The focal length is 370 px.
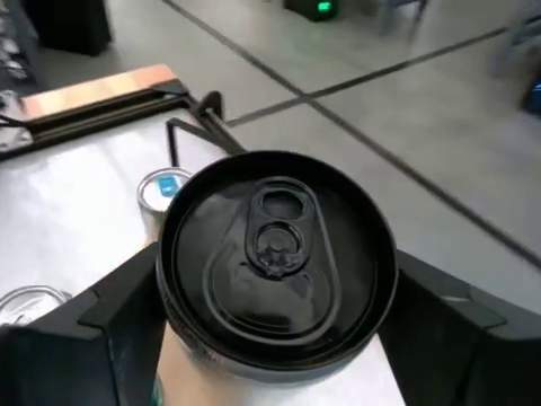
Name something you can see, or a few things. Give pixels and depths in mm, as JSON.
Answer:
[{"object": "can", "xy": [275, 265], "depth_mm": 88}]

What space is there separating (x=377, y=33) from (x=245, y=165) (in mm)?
3686

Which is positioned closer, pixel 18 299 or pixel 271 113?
pixel 18 299

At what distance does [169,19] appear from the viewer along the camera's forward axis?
3226 mm

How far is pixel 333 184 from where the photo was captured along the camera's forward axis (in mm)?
103

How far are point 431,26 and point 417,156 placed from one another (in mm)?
1995

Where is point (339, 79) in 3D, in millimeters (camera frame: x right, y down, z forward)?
(494, -895, 2705)

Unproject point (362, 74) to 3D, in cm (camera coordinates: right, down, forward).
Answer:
(66.8, -94.3, 276.3)

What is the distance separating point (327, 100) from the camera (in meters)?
2.48

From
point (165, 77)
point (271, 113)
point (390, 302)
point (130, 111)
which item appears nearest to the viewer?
point (390, 302)

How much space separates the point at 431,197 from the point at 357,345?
198.3 centimetres

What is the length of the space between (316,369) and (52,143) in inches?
25.73

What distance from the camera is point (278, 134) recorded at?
7.164ft

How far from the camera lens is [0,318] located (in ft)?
0.74

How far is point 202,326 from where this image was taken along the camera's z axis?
0.262ft

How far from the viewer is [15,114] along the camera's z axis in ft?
1.97

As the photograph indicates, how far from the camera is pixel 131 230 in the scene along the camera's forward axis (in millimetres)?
487

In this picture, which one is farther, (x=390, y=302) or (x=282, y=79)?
(x=282, y=79)
